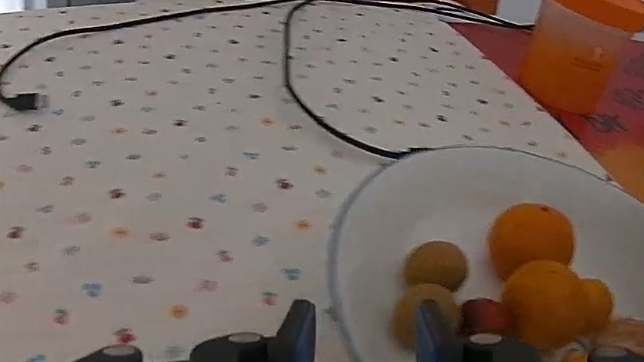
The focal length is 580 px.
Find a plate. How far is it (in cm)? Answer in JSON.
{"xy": [620, 201], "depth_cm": 29.7}
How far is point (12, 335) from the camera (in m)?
0.188
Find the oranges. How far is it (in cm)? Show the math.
Pixel: (532, 238)
Opposite edges: (487, 248), (572, 226)
Apparent size = sqrt((572 - 487)^2 + (248 - 226)^2) = 88 px
True size: about 4.2 cm
Distance from the camera = focal length * true size / apparent size = 580 * 4.2 / 88 = 27.7 cm
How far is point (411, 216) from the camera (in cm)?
26.3
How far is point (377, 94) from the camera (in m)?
0.403
